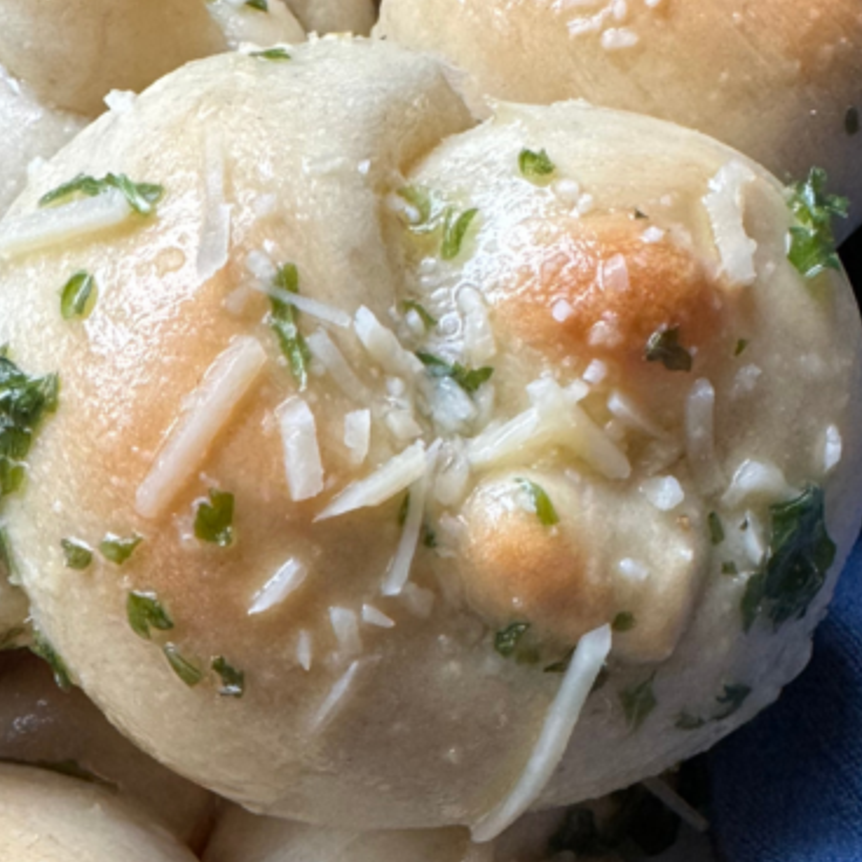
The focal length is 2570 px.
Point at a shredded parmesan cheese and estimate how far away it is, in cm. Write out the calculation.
Position in the image: (551, 734)
Edge pixels: (481, 844), (607, 621)
Apparent span = √((607 - 481)² + (844 - 621)²) = 256 px
True span ≈ 2.1 cm
Distance = focal length · true span / apparent span = 2570 · 2.1 / 256 = 21.1 cm
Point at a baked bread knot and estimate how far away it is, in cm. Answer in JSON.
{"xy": [357, 434], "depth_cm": 19.7}
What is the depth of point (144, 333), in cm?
20.0
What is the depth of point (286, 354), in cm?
19.7
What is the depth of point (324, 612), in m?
0.201
